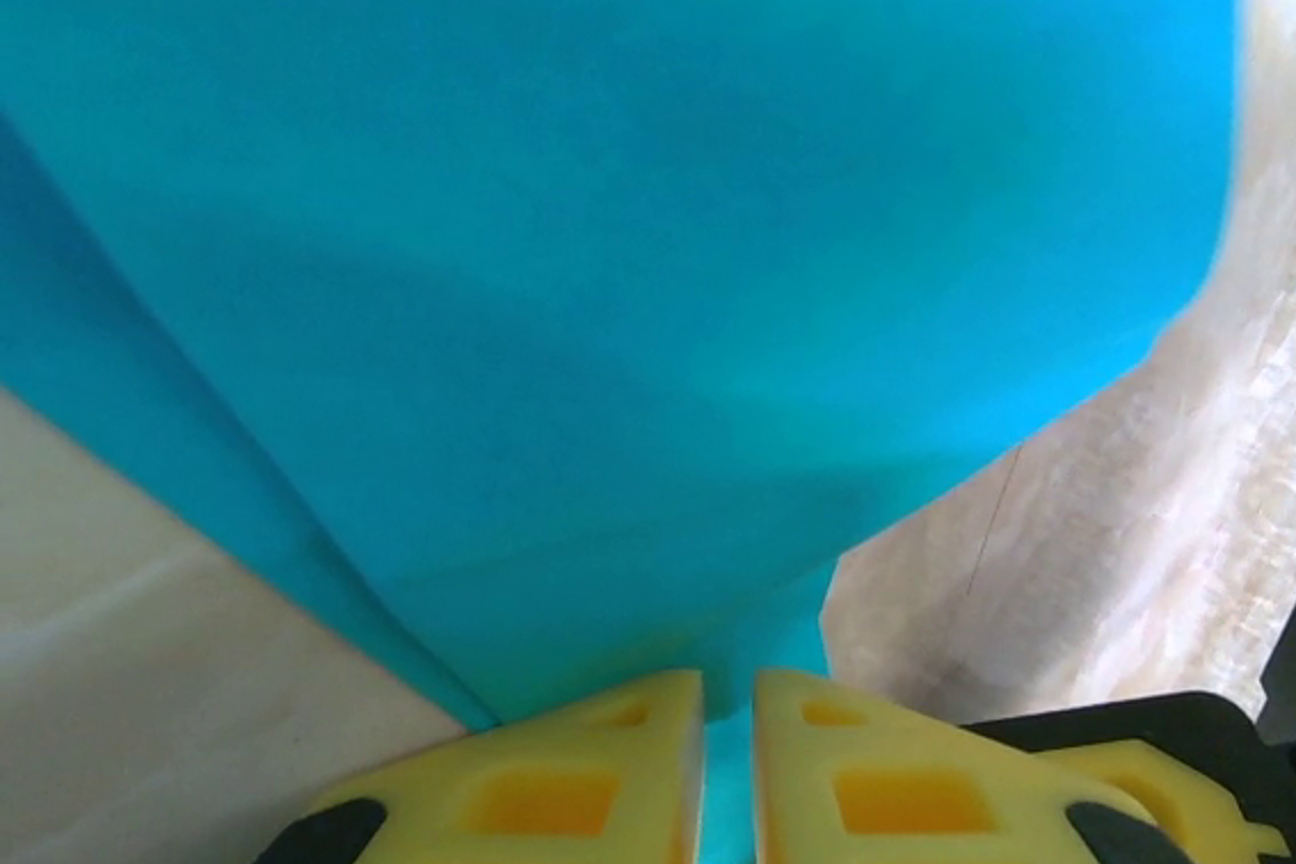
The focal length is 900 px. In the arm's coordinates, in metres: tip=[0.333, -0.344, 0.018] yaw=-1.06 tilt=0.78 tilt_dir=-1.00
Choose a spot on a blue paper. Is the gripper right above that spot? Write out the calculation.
Blue paper: at (622, 206)
Going straight down, the gripper lands at: (722, 706)
Gap right in the image: about -0.007 m
Gap up in the image: about 0.052 m
Image right, in the arm's axes = (cos(yaw), sin(yaw)) = (cos(-1.06), sin(-1.06)) = (0.489, -0.872)
Image up, in the arm's axes = (-sin(yaw), cos(yaw)) = (0.872, 0.489)
Move = gap right * image right + gap up * image up = -0.007 * (0.489, -0.872) + 0.052 * (0.872, 0.489) = (0.042, 0.032) m
New position = tip + move = (0.333, -0.344) + (0.042, 0.032) = (0.375, -0.312) m
Distance to move = sqrt(0.042^2 + 0.032^2) = 0.053 m
Lined up (within 0.02 m)? 0.053 >= 0.02, so no
